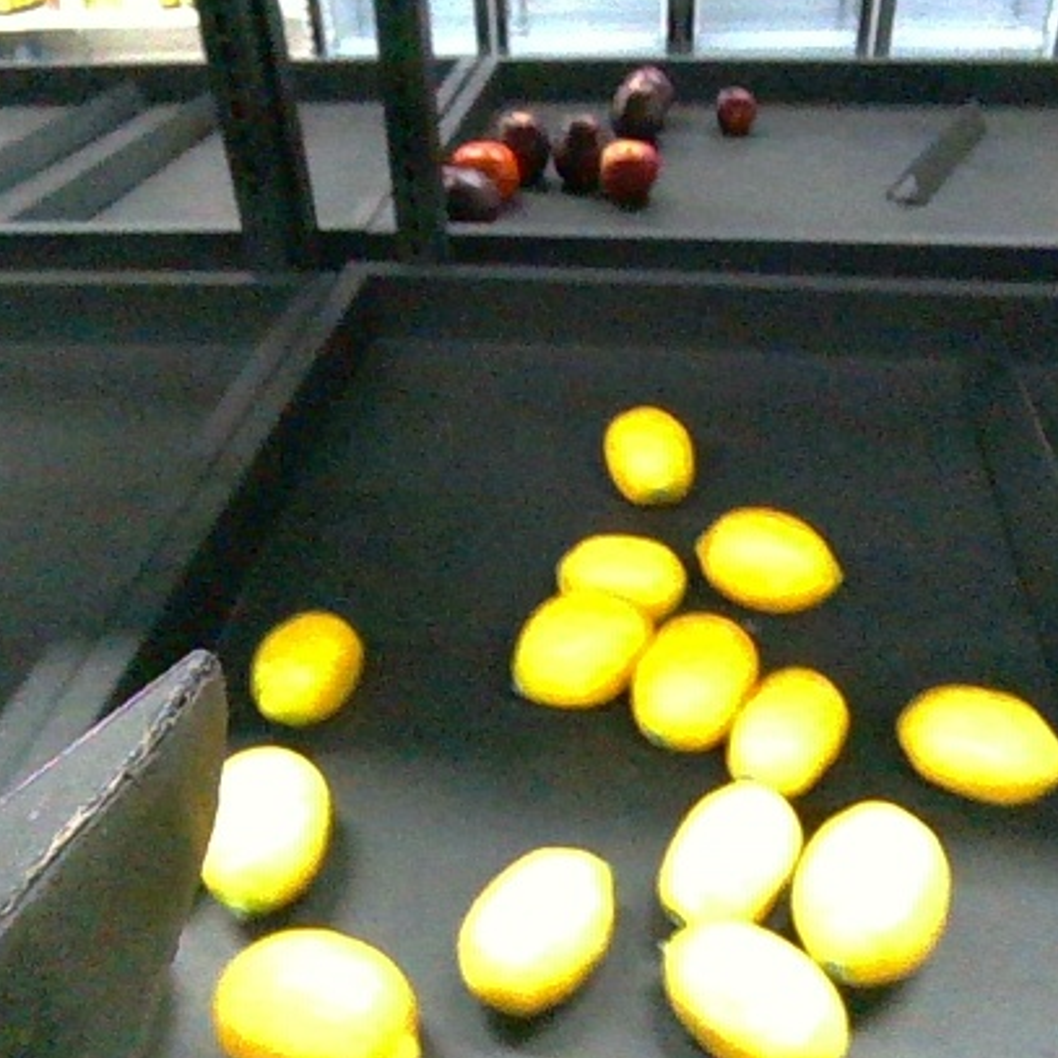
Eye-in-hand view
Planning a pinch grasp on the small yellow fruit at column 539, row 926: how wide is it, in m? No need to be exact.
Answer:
0.06 m
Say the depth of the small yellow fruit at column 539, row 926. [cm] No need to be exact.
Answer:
46 cm
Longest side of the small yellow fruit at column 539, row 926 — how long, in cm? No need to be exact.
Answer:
8 cm
